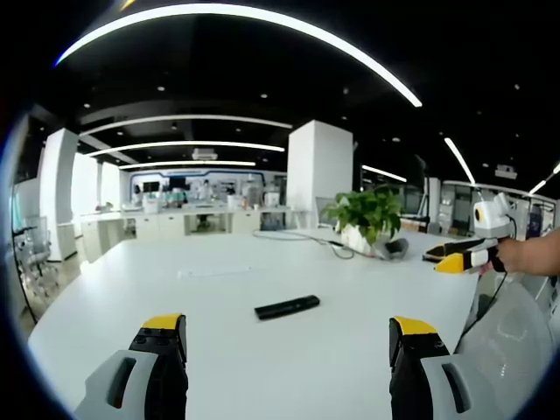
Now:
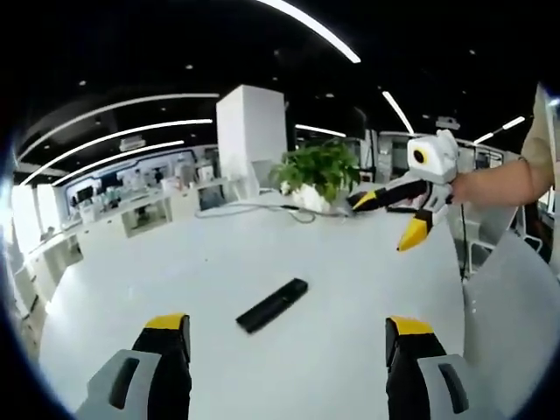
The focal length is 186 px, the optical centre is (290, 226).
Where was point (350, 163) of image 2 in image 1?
[394, 210]
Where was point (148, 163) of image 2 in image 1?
[218, 176]
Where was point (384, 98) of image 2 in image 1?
[446, 145]
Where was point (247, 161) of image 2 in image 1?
[312, 195]
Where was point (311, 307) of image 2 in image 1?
[315, 317]
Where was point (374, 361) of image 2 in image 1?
[341, 368]
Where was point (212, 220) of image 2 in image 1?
[265, 240]
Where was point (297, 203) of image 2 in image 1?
[343, 241]
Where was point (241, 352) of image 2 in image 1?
[248, 329]
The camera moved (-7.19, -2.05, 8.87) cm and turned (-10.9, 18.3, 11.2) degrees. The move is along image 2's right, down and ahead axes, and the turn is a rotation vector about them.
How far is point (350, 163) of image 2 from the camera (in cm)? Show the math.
Same point in image 1: (394, 210)
Lens distortion: too large to triangulate
Estimated depth ≈ 67.9 cm
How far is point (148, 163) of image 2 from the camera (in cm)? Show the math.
Same point in image 1: (218, 176)
Lens distortion: too large to triangulate
Estimated depth ≈ 361.4 cm
